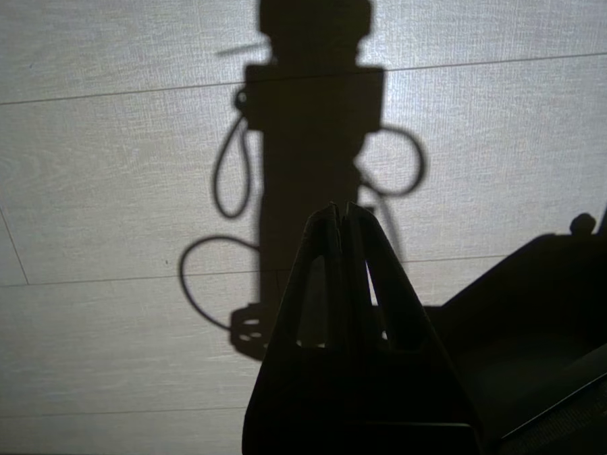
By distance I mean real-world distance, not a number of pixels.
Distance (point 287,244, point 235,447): 33.0 centimetres
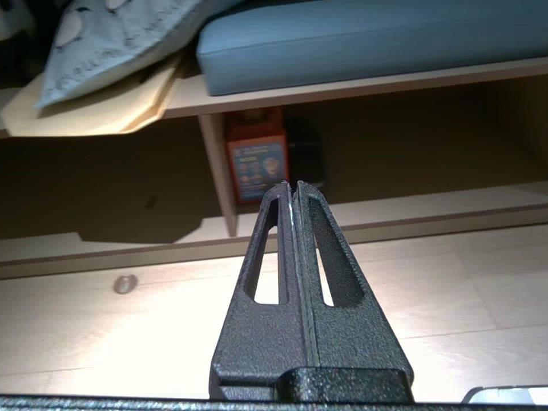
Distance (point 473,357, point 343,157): 57.7 centimetres
